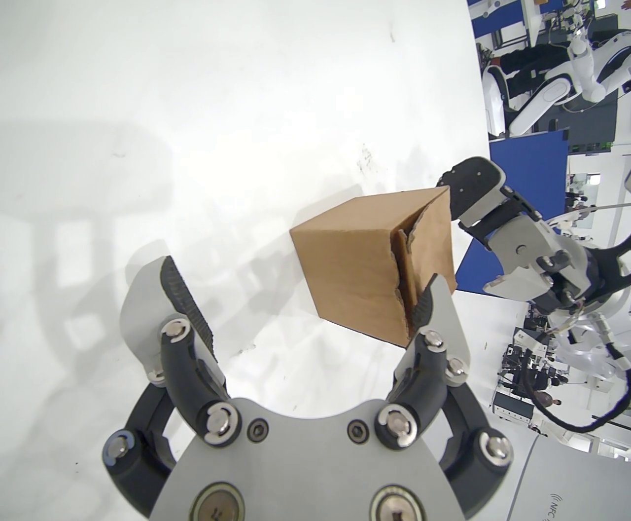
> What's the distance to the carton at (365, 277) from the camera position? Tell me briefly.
About 0.140 m.
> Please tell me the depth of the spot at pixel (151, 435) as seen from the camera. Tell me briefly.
About 0.070 m.
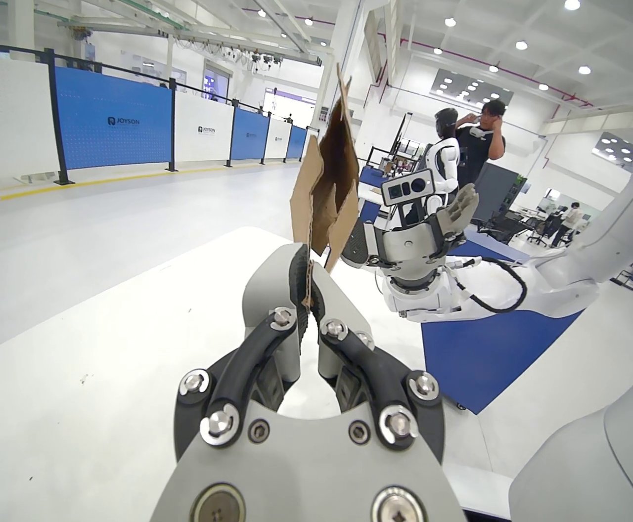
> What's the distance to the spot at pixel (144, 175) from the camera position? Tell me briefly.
About 2.944 m.
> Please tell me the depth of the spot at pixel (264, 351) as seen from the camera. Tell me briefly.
About 0.078 m.
